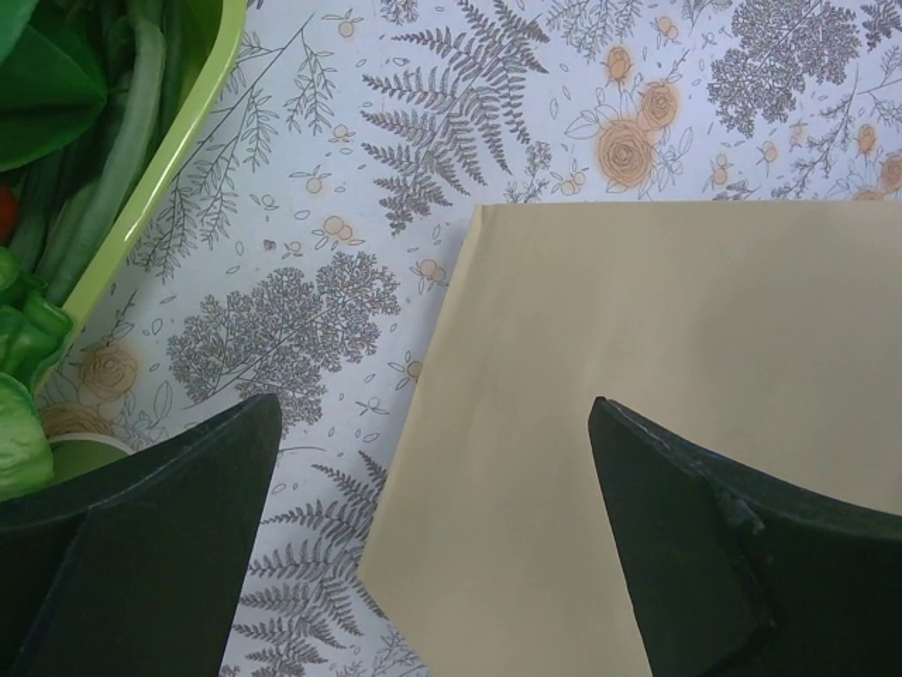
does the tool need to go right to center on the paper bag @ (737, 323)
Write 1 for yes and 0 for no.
1
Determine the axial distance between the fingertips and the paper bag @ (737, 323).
4.6 centimetres
